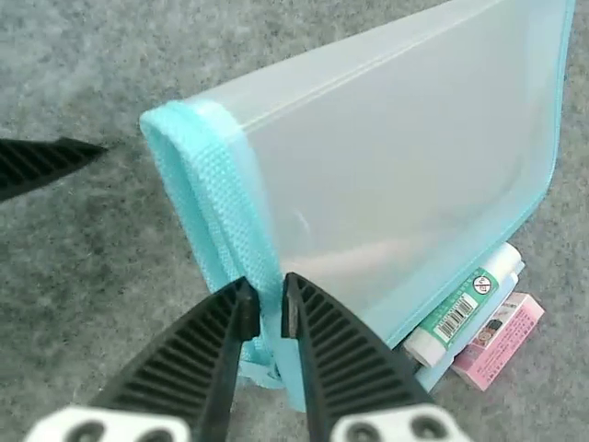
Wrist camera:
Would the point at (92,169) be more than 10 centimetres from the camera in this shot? Yes.
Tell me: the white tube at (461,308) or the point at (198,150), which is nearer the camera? point at (198,150)
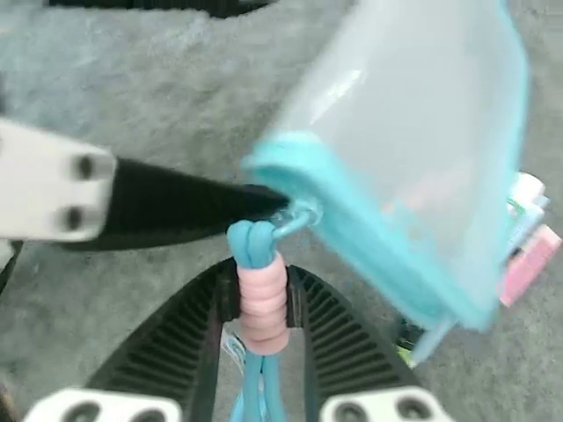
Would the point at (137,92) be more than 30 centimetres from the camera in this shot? No.
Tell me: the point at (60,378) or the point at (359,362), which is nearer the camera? point at (359,362)
